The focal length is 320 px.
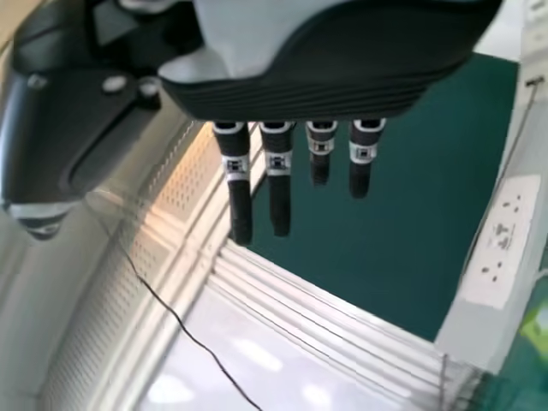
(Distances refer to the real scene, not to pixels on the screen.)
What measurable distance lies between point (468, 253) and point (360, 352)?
0.876 ft

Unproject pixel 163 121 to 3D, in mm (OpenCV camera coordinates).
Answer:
(-389, -256, 911)

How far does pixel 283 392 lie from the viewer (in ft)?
1.84

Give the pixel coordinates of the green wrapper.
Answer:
[538, 330]

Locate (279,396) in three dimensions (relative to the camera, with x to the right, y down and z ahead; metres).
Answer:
(-0.026, 0.369, 0.561)

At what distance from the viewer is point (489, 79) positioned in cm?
65.2

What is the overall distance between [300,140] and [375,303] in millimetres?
419

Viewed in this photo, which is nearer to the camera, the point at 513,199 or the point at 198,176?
the point at 513,199

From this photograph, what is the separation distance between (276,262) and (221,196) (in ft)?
0.77

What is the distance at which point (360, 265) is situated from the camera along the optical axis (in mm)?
608

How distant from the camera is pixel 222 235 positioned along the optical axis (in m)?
0.75

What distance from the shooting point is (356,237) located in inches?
24.92

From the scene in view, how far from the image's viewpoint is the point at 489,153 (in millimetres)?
591

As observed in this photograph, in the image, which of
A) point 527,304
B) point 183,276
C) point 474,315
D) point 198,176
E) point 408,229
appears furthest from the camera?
point 198,176

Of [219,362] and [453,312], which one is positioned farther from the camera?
[219,362]

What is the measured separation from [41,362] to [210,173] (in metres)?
0.86

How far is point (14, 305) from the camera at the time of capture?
0.68 meters

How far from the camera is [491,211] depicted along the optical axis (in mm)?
512
